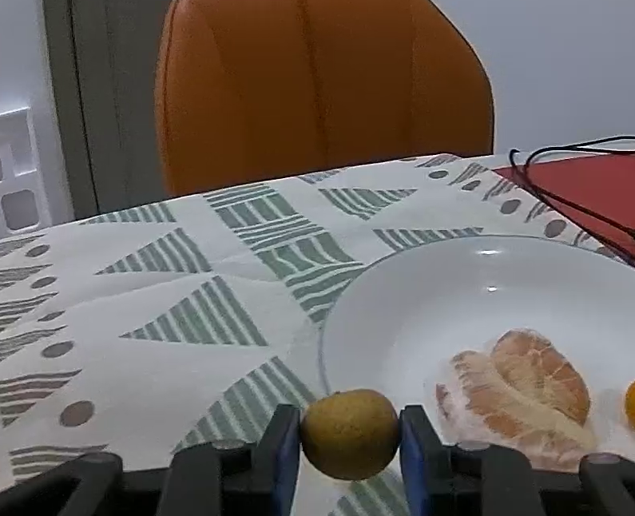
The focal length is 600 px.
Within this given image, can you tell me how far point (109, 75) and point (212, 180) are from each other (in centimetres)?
105.2

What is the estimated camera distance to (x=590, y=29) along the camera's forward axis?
922 millimetres

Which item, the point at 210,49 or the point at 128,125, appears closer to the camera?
the point at 210,49

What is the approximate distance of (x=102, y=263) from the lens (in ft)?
1.282

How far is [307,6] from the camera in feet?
2.455

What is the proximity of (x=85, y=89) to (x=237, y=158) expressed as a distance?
1.040 meters

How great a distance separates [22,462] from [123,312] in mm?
116

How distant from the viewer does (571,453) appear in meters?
0.215

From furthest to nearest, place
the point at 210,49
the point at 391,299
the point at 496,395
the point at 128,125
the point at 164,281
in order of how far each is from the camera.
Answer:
the point at 128,125 → the point at 210,49 → the point at 164,281 → the point at 391,299 → the point at 496,395

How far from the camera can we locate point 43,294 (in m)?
0.359

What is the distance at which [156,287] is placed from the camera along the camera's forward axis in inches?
14.25

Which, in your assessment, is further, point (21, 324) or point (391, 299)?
point (21, 324)

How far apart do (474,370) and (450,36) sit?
0.636 metres

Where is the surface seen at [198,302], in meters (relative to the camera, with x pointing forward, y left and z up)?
(0.346, 0.070, -0.026)

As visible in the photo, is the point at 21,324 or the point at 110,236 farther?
the point at 110,236

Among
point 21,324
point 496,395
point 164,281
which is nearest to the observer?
point 496,395

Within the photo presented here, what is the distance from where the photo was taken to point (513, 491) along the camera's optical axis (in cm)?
8.3

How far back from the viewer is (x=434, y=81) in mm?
791

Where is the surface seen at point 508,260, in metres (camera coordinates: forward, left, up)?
(0.331, -0.110, -0.001)

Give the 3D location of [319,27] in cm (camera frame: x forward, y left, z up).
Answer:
(75.4, 0.0, 30.8)

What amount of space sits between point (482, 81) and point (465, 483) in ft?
2.546

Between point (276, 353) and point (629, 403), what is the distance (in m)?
0.180

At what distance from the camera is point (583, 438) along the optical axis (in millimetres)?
224
